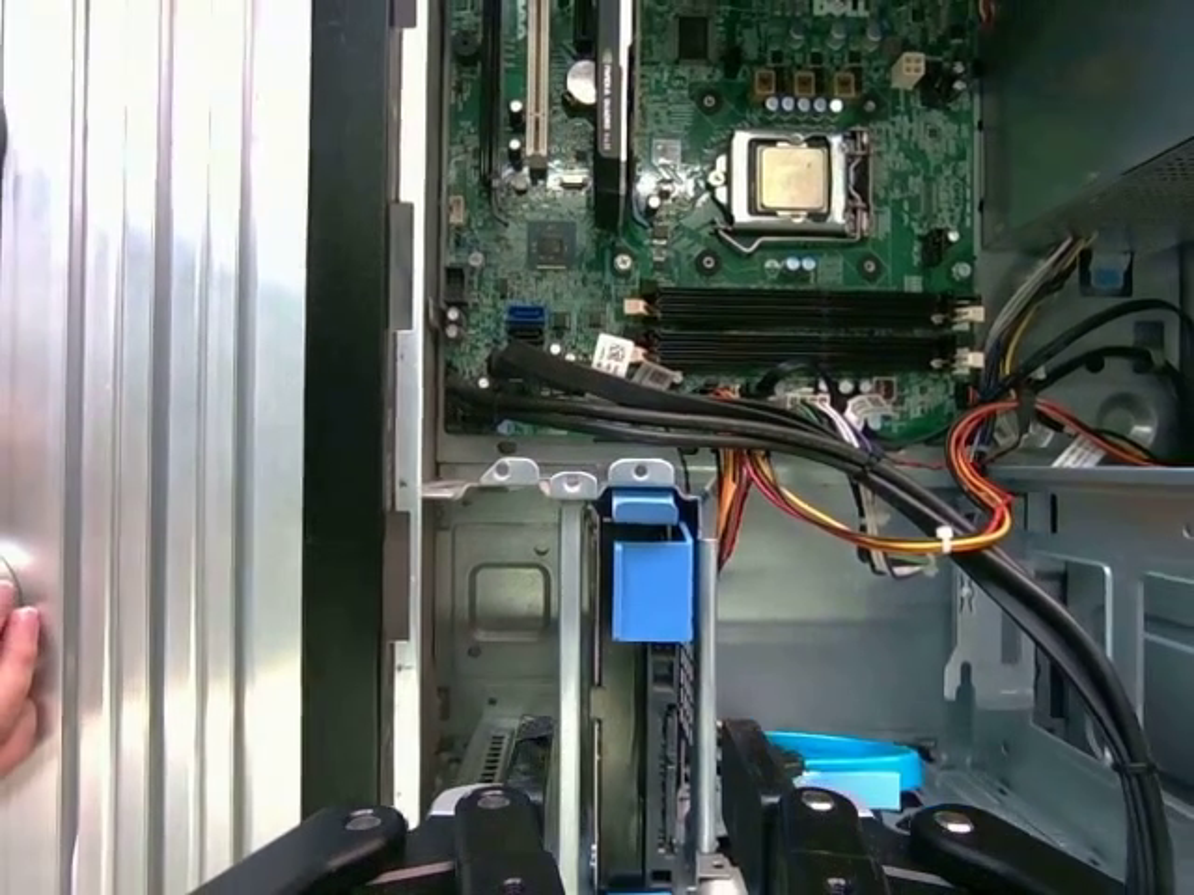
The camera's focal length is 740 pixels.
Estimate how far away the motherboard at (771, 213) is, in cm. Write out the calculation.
Physical size ~ 24.4 cm
Edges: (444, 205), (972, 219)
Size in pixels = sqrt((972 - 444)**2 + (219 - 205)**2) = 528 px
Depth = focal length * physical size / size in pixels = 740 * 24.4 / 528 = 34.2 cm
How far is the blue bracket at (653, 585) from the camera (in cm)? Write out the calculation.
Physical size ~ 4.0 cm
Edges: (653, 489), (653, 642)
Size in pixels = 642 - 489 = 153 px
Depth = focal length * physical size / size in pixels = 740 * 4.0 / 153 = 19.3 cm
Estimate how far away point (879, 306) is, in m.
0.335
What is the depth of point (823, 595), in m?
0.354
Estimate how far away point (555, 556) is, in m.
0.345
